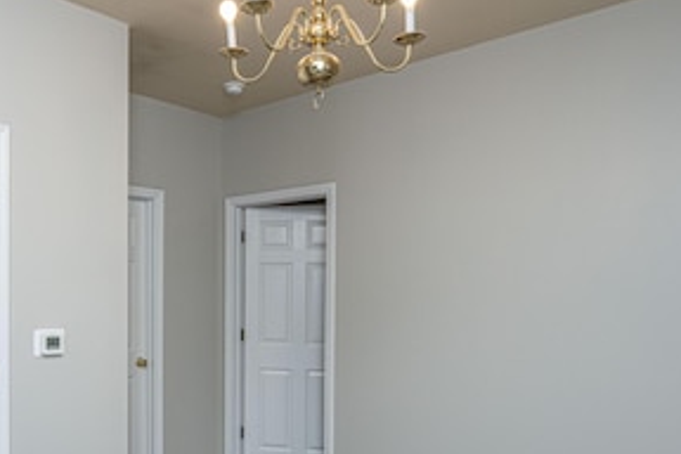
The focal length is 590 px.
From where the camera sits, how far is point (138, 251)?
3890mm

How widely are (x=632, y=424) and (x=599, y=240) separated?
86cm

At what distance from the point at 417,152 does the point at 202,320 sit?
190 cm

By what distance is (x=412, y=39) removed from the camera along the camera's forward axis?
1516 millimetres

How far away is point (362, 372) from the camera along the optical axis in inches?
148

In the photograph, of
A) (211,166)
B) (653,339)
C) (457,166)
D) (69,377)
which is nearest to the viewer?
(69,377)

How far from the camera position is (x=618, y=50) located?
3.24 meters

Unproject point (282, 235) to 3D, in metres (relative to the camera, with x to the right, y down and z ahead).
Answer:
(-0.48, 0.08, 4.49)

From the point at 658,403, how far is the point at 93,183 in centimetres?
276

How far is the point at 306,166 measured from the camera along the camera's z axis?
4129 millimetres

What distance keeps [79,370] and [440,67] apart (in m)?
2.57

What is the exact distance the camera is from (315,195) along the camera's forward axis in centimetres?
411

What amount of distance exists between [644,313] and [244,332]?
2.51 meters

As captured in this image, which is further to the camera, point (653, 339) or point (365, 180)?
point (365, 180)

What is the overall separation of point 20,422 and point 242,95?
8.57 feet

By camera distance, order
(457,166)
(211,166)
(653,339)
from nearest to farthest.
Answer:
(653,339) < (457,166) < (211,166)

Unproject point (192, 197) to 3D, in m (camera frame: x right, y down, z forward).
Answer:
(-1.12, -0.21, 4.27)

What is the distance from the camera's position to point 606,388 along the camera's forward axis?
3.09m

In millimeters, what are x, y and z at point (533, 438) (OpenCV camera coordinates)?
(929, 1099, 3225)

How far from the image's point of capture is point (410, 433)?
356cm

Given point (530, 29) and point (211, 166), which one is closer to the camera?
point (530, 29)

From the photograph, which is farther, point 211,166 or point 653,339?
point 211,166

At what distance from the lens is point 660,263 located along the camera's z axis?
10.00ft
